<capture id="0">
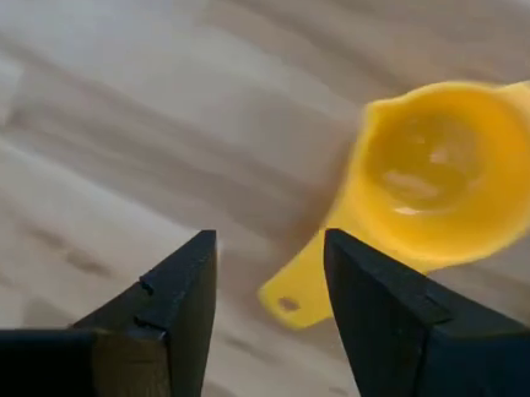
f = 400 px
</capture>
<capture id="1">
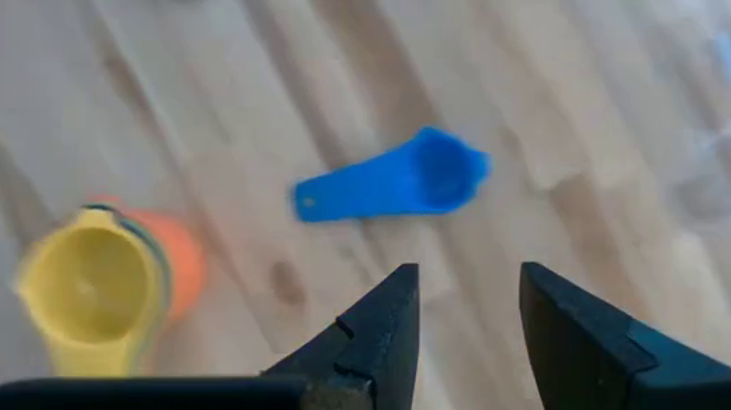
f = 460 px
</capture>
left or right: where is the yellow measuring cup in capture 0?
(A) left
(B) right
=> (B) right
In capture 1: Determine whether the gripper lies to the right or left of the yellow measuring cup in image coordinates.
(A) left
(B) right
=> (B) right
